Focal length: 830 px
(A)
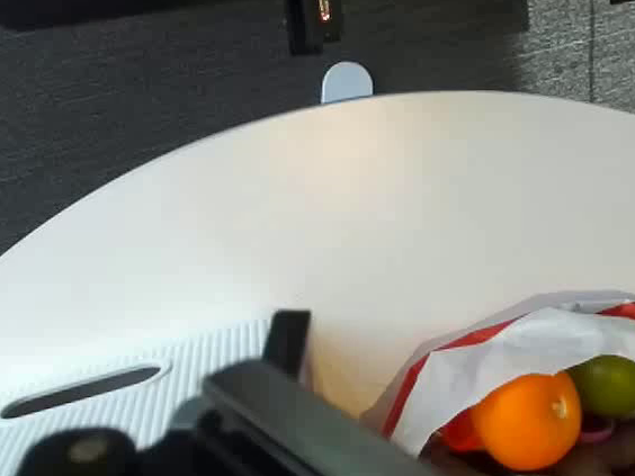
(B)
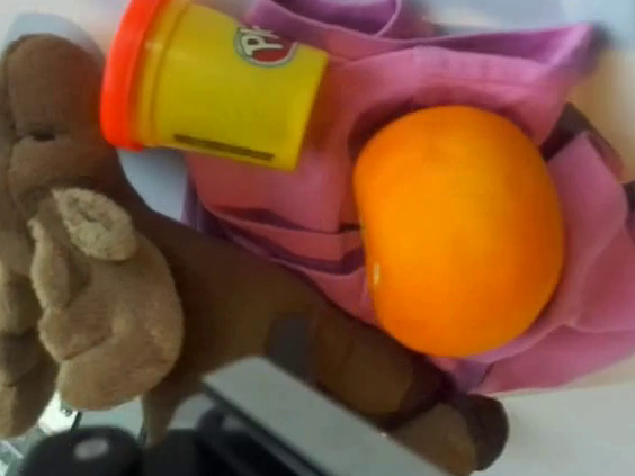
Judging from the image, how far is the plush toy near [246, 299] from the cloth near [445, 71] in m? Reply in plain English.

Roughly 0.09 metres.

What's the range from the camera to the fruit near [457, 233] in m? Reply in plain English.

Estimated at 0.22 metres.

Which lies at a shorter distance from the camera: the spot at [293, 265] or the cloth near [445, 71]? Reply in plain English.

The cloth near [445, 71] is closer to the camera.

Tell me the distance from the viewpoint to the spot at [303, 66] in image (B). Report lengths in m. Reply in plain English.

It's roughly 0.23 metres from the lens.

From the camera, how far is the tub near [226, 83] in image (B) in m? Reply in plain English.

It's about 0.23 metres away.

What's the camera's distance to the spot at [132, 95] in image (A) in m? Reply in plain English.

1.33 metres, roughly.

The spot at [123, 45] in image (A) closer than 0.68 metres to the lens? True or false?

False

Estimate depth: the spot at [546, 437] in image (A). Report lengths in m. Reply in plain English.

Estimated at 0.53 metres.

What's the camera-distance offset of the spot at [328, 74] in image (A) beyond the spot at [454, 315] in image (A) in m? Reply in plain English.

The spot at [328, 74] in image (A) is farther by 0.70 metres.

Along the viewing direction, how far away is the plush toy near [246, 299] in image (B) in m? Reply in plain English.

Estimated at 0.27 metres.

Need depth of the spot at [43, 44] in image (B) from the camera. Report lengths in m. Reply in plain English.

About 0.26 metres from the camera.

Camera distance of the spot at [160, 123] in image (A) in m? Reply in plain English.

The camera is 1.34 metres from the spot at [160, 123] in image (A).

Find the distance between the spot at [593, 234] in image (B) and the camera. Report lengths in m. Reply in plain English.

Looks like 0.25 metres.

